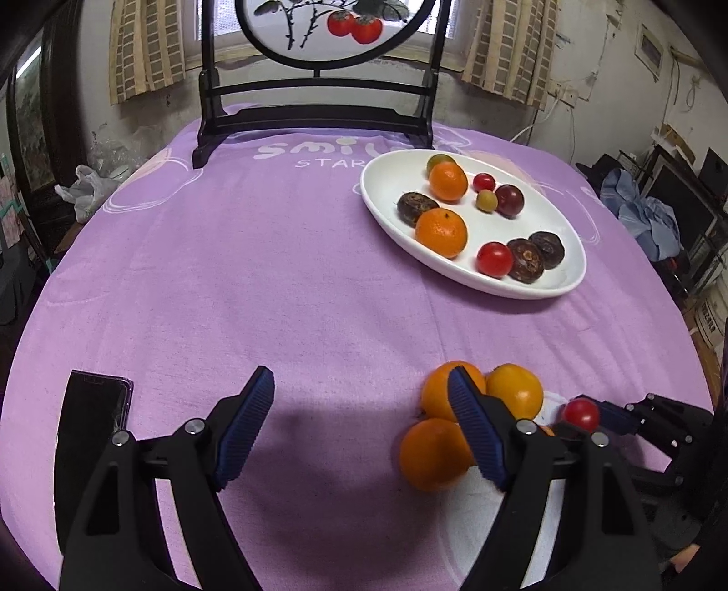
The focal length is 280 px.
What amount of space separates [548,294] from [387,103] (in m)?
0.98

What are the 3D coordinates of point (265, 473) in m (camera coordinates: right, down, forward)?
(-0.050, 0.092, 0.122)

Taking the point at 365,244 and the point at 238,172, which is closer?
the point at 365,244

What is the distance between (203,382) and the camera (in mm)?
147

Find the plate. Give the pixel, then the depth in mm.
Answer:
[391, 182], 290 mm

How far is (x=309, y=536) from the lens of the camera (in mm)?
103

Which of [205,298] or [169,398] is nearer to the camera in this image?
[169,398]

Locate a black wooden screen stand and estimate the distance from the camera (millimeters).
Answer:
(314, 118), 362 millimeters

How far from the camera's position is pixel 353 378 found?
0.532ft

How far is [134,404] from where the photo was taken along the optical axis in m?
0.13

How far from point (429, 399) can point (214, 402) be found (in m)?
0.12

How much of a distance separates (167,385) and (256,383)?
95 millimetres

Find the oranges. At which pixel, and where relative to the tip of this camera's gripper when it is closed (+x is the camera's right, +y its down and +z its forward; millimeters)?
[432, 455], offset (34, 36, -20)

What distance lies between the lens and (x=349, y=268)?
0.711 ft

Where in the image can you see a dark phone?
(91,423)

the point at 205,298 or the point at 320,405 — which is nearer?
the point at 320,405

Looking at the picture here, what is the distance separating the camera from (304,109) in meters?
0.35

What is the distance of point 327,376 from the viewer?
16.1cm

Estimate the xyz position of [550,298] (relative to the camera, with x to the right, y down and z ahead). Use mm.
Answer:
(181, -1, 222)

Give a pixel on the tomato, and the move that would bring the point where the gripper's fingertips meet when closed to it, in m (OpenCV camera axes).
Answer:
(581, 413), offset (0.145, 0.040, -0.001)

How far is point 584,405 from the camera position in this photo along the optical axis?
0.433ft

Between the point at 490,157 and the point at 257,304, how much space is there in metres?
0.43
